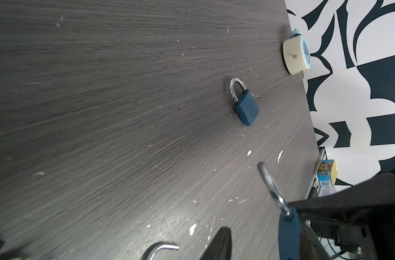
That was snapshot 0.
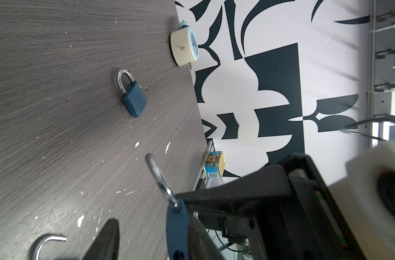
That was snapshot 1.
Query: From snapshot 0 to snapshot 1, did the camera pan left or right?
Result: Right
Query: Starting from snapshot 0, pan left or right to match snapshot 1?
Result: Right
